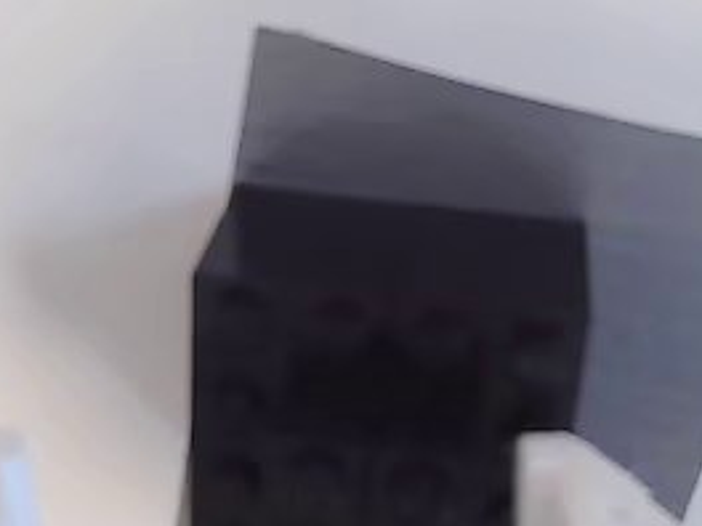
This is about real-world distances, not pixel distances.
* **dist point (171, 437) to point (466, 359):** 42mm
* **direct distance point (325, 200)–point (519, 81):** 21mm
* **sensor-to-point (466, 359) distance:** 118mm
